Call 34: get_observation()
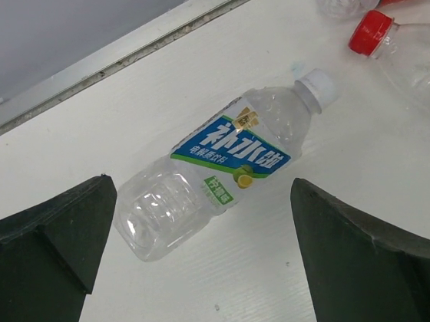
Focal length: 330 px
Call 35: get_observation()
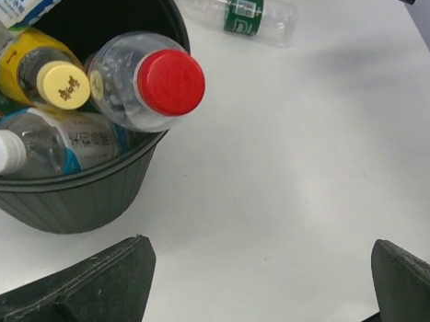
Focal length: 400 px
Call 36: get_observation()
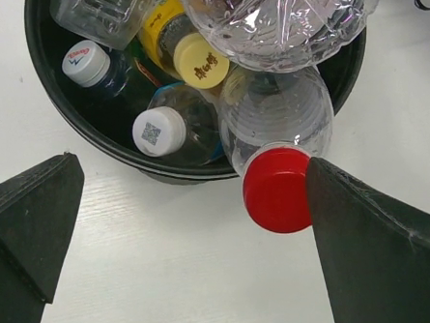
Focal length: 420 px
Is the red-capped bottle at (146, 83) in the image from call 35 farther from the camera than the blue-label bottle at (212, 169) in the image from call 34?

No.

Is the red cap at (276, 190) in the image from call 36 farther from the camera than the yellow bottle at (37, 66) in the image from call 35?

No.

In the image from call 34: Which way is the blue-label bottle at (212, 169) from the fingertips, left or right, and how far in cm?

Right: 0.4 centimeters.

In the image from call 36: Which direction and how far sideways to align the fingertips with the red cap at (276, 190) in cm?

Right: 3.2 centimeters.

